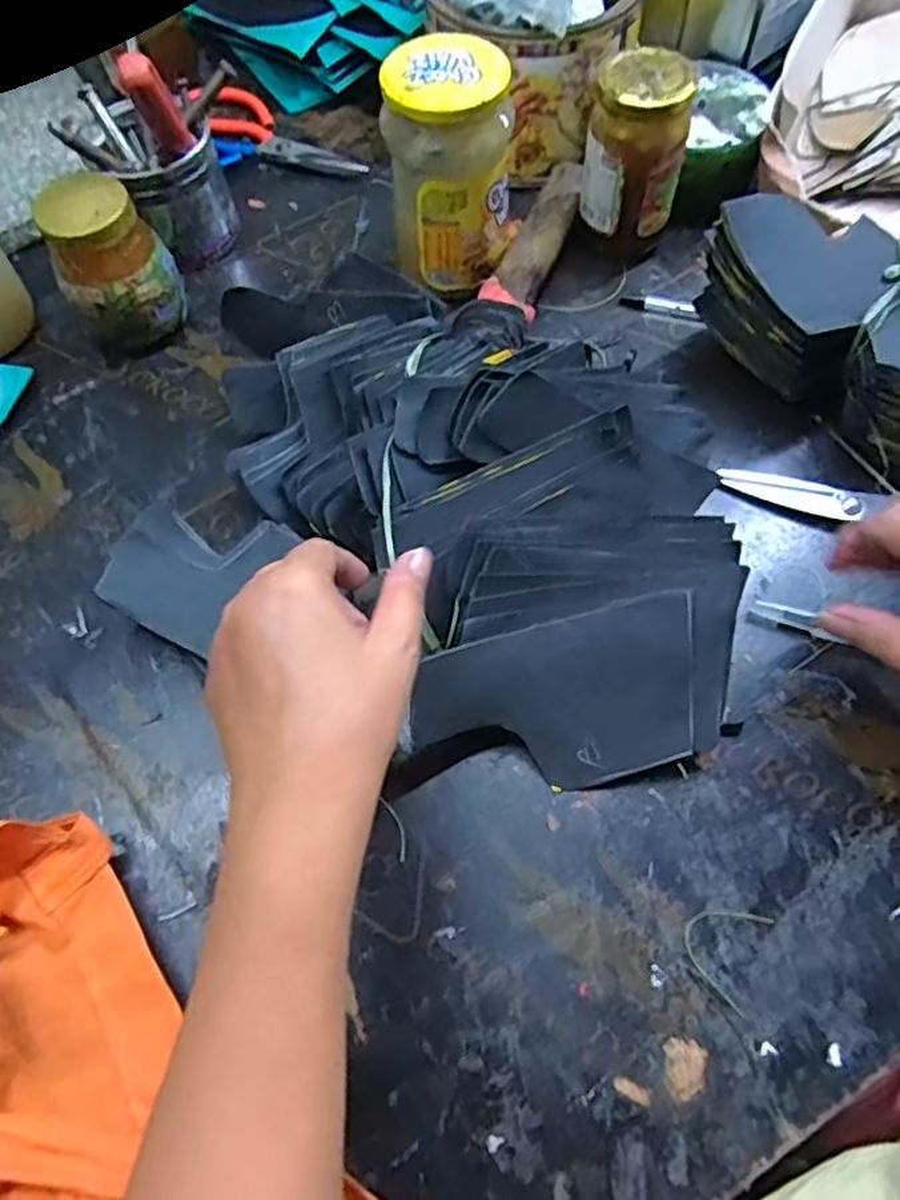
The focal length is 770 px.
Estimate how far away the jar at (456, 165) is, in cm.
48.1
